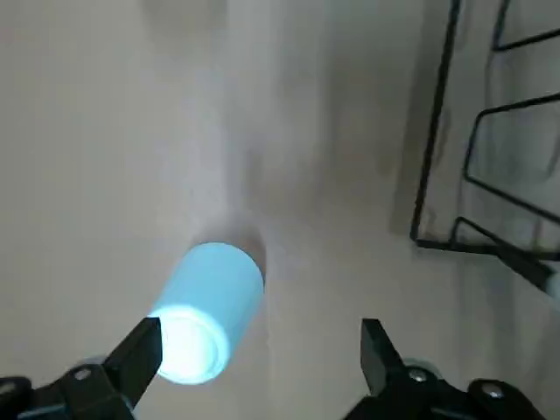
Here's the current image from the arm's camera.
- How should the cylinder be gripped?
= Gently, around its sides.
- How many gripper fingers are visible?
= There are two gripper fingers visible.
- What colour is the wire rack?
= The wire rack is black.
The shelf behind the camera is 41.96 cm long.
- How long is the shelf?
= The shelf is 41.96 cm long.
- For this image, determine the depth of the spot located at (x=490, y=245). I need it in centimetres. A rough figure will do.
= 24
